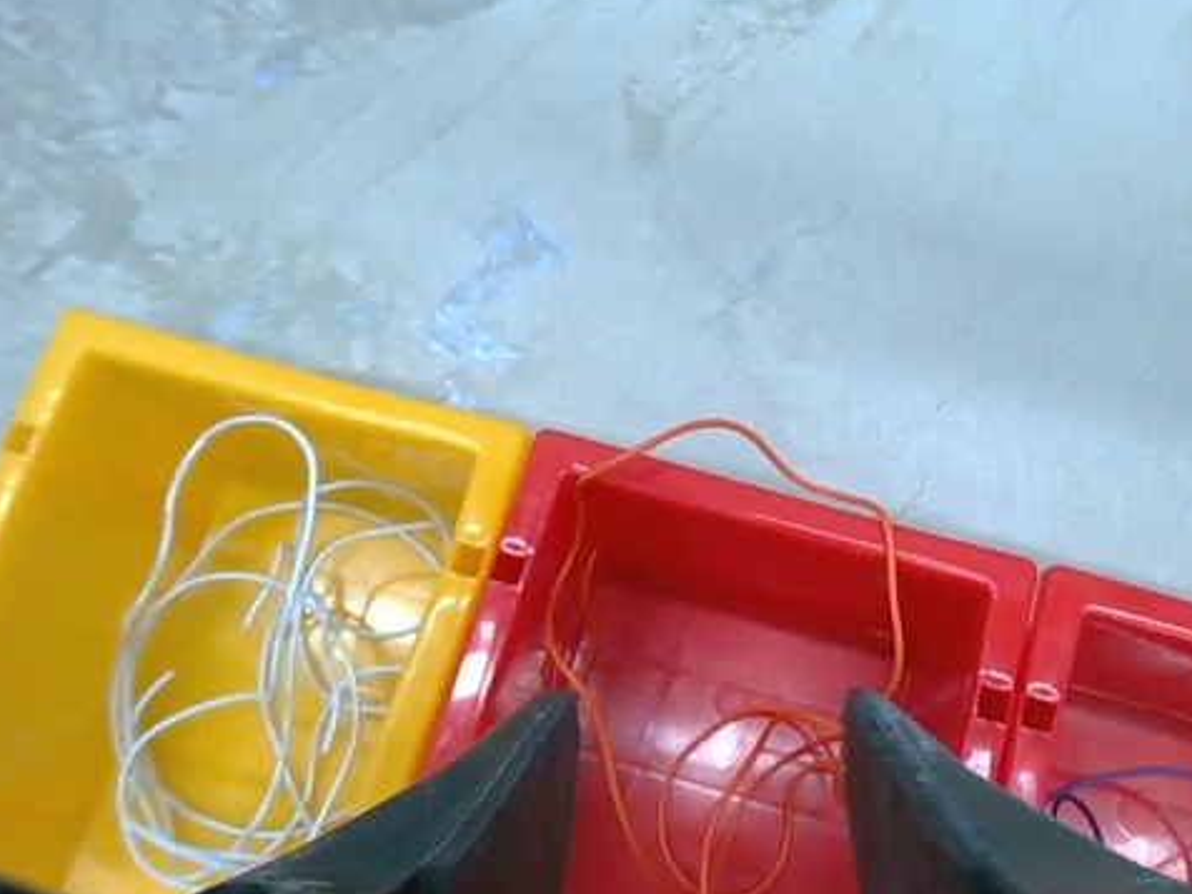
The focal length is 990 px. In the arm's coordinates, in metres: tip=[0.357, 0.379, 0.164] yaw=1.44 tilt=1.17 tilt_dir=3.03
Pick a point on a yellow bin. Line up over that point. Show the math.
Yellow bin: at (71, 482)
Where the gripper would land: (726, 801)
Gap right in the image ≈ -0.158 m
Gap up in the image ≈ 0.069 m
Image right, in the arm's axes = (cos(yaw), sin(yaw)) = (cos(1.44), sin(1.44)) = (0.130, 0.991)
Image up, in the arm's axes = (-sin(yaw), cos(yaw)) = (-0.991, 0.130)
Move = gap right × image right + gap up × image up = -0.158 × (0.130, 0.991) + 0.069 × (-0.991, 0.130) = (-0.089, -0.148) m
Target = tip + move = (0.357, 0.379) + (-0.089, -0.148) = (0.268, 0.231) m
Distance to move = √((-0.089)² + (-0.148)²) = 0.173 m
Lined up before the move (within 0.02 m)? 0.173 ≥ 0.02, so no
